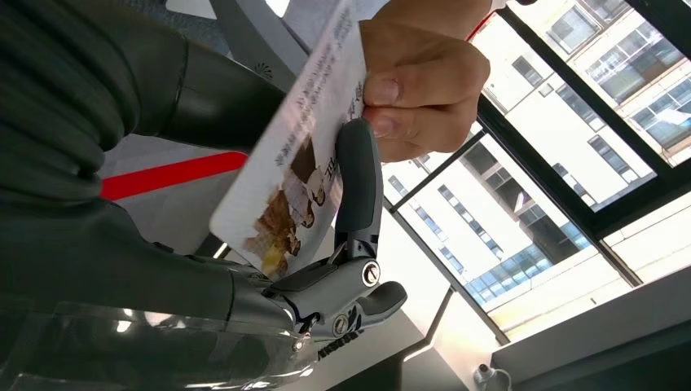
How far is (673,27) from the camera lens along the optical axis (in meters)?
2.52

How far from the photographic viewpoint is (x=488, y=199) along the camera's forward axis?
349.1 centimetres

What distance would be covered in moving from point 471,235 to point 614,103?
166.8 cm

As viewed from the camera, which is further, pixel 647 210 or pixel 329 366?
pixel 329 366

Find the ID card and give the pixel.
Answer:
(285,167)

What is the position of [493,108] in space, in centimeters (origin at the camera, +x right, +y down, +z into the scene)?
(138.4, -85.0, 324.5)

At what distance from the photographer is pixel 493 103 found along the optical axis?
10.746 feet

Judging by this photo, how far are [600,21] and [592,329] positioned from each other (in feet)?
7.91

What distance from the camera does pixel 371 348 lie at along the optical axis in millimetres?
3257

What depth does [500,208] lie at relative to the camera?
11.344 ft

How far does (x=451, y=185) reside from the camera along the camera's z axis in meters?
3.63

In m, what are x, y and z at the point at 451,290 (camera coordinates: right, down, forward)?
(1.110, 0.932, 3.616)

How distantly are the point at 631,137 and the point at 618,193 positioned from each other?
1.532 feet

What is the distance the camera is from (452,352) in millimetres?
2933

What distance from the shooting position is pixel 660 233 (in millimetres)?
2816

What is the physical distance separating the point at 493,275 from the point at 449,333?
929 millimetres

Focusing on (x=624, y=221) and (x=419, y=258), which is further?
(x=419, y=258)
